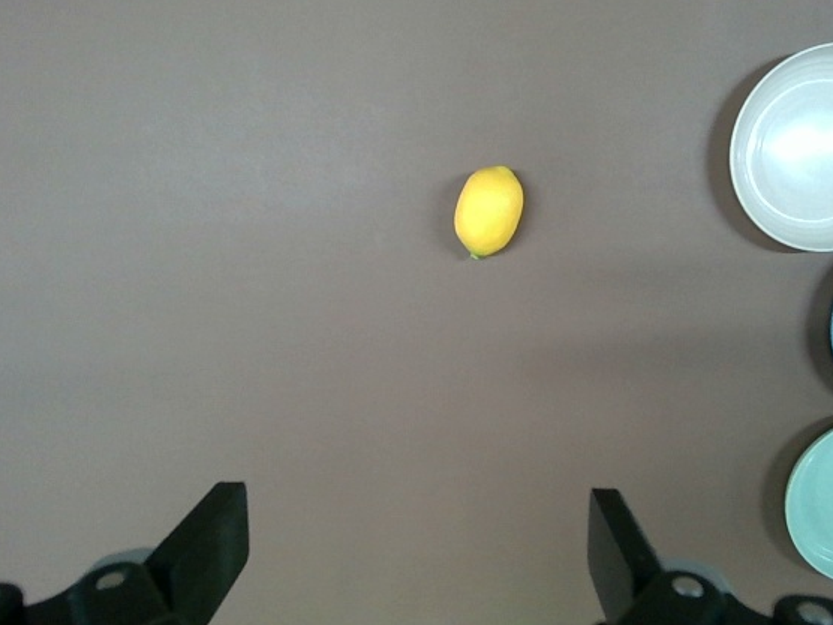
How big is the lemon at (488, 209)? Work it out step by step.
Physical size ≈ 9.0 cm
Edge pixels: (477, 258), (499, 166)
Size in the image = √((499 - 477)² + (258 - 166)²) = 95 px
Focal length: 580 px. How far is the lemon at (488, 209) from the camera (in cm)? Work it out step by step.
Distance from the camera = focal length · physical size / size in the image = 580 · 9.0 / 95 = 54.9 cm
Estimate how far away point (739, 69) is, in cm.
57.1
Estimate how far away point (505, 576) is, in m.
0.666
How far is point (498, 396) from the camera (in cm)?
63.2
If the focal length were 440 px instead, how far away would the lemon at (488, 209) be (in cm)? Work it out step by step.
Distance from the camera = focal length · physical size / size in the image = 440 · 9.0 / 95 = 41.7 cm
